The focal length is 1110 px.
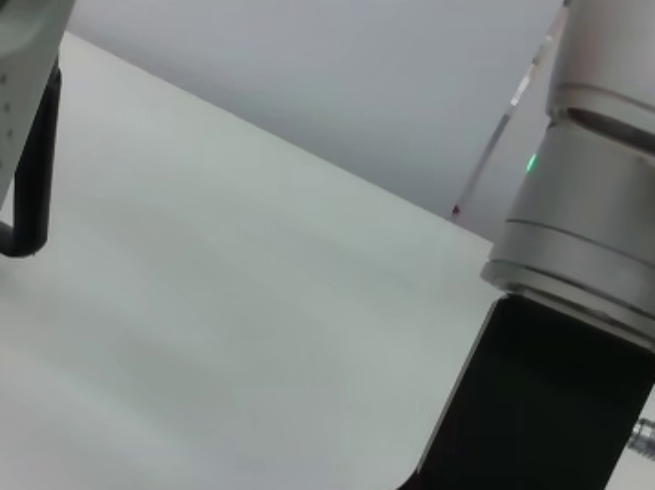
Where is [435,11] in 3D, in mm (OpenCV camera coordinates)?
(79, -174, 861)

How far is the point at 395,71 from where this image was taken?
879 millimetres

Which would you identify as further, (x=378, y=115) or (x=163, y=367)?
(x=378, y=115)

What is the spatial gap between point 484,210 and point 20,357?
53.6cm

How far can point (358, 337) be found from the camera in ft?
1.94

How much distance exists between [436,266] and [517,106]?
0.603 ft

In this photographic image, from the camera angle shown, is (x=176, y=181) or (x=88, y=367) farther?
(x=176, y=181)

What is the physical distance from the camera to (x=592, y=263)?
0.25m

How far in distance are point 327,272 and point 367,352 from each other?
89 mm

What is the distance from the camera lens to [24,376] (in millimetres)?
419

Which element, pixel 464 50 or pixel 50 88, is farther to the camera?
pixel 464 50

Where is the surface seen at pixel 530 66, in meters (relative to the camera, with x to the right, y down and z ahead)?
(0.149, -0.132, 0.863)

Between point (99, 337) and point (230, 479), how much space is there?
0.10 meters

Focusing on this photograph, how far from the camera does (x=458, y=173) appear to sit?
895 millimetres

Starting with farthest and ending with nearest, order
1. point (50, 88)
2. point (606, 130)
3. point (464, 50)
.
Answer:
point (464, 50)
point (50, 88)
point (606, 130)

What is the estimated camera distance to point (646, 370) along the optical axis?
25.8 cm

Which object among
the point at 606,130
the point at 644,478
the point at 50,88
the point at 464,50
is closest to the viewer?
the point at 606,130

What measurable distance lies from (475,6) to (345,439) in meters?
0.47

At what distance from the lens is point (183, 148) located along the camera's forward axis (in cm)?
75.2

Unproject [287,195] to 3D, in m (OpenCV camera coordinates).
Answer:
(-0.027, -0.033, 0.755)

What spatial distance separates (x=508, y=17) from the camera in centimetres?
85.4

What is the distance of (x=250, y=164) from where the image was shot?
78.5 centimetres

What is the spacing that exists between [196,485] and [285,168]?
1.415 feet
